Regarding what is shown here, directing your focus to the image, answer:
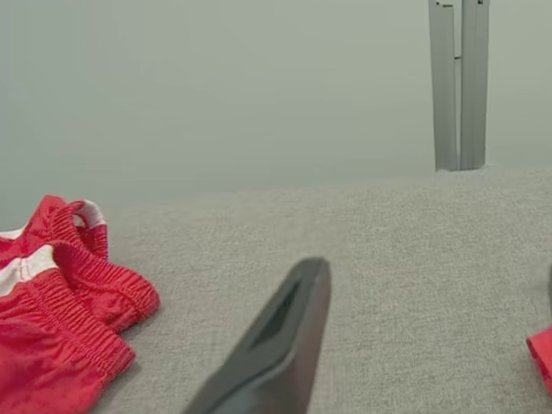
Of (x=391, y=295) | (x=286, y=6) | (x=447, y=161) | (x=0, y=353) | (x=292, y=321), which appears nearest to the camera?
(x=292, y=321)

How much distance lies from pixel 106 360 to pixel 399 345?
144 mm

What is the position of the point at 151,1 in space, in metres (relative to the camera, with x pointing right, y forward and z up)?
(-0.145, 0.745, 0.249)

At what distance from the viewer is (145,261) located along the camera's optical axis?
413mm

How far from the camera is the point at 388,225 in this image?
39.3 cm

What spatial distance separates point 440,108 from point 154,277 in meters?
0.515

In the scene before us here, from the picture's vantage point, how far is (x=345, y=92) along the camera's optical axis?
2.512 feet

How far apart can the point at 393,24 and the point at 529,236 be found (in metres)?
0.457

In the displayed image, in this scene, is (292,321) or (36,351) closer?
(292,321)

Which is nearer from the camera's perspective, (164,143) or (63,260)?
(63,260)

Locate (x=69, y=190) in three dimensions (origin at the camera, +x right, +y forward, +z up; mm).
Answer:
(-280, 871, 21)

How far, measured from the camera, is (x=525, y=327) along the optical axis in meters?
0.267

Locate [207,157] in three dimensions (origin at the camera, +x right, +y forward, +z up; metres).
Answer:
(-0.090, 0.830, 0.068)

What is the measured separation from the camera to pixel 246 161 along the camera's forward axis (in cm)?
82.7

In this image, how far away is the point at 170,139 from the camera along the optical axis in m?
0.823

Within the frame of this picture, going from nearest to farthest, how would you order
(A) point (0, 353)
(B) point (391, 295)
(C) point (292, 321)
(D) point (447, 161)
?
(C) point (292, 321) → (A) point (0, 353) → (B) point (391, 295) → (D) point (447, 161)

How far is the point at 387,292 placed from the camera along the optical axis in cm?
31.9

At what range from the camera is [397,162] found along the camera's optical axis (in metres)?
0.802

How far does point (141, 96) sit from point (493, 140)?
0.486m

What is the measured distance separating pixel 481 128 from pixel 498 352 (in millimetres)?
574

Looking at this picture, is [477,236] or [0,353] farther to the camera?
[477,236]

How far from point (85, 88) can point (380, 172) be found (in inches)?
15.83

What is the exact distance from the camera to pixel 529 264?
0.314 meters
